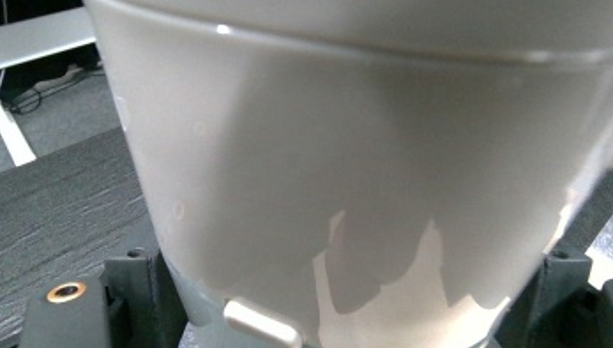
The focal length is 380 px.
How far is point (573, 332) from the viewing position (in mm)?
72

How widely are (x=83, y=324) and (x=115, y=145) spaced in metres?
0.463

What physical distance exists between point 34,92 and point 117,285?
80.04 inches

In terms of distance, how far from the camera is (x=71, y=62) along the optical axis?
5.875 ft

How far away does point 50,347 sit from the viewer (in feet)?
0.173

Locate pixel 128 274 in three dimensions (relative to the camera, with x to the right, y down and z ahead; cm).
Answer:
(-3.3, 1.9, 7.0)

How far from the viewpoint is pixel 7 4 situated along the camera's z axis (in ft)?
4.610

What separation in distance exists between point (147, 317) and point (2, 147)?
1804 millimetres

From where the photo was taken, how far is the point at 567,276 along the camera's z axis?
0.072 metres

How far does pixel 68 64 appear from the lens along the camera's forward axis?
5.842ft

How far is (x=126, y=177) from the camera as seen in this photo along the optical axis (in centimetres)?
43.0

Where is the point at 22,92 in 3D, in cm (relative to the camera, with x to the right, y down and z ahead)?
(-124.5, -35.6, 162.5)

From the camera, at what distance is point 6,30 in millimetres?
1412

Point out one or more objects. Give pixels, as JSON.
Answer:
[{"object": "white container", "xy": [341, 163]}]
